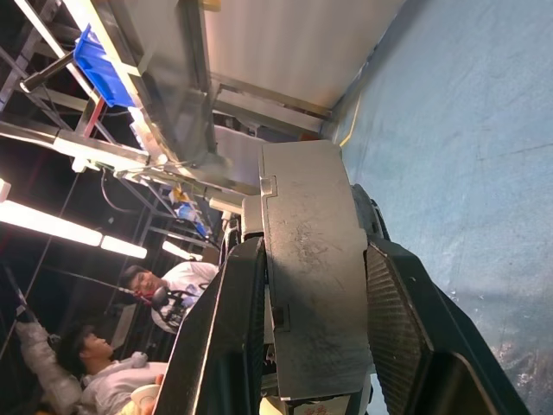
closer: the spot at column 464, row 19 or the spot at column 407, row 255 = spot at column 407, row 255
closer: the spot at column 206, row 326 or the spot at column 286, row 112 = spot at column 206, row 326
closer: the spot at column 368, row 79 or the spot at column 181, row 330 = spot at column 181, row 330
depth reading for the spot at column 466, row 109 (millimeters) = 298
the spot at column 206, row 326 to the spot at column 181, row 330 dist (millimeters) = 5
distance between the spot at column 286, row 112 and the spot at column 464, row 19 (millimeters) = 663
